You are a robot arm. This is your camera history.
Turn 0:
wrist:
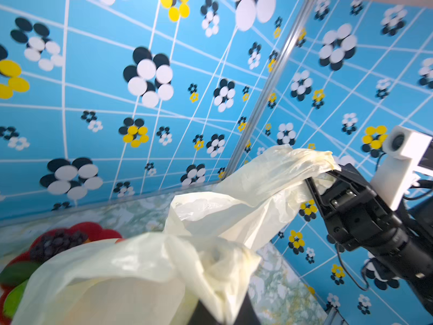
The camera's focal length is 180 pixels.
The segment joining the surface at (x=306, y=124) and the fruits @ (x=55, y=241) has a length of 35.5 inches.
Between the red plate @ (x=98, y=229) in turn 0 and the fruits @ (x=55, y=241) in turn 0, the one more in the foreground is the fruits.
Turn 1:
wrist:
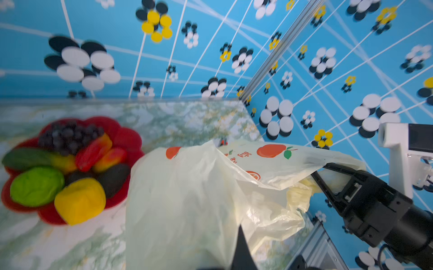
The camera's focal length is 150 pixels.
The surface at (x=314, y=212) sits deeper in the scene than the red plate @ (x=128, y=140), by 10.8 inches.
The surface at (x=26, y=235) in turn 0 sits 21.8 inches from the camera.
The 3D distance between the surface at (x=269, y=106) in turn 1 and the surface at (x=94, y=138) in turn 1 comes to 29.9 inches.
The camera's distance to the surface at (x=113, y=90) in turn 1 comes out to 21.3 inches.
